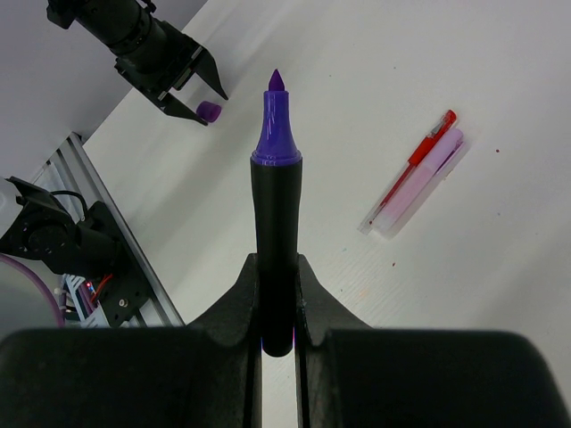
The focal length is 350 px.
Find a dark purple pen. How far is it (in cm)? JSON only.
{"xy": [277, 197], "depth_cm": 10.9}
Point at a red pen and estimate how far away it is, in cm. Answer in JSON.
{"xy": [415, 165], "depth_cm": 33.5}
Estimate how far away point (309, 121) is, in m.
0.41
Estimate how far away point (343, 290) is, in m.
0.33
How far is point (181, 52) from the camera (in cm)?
40.8
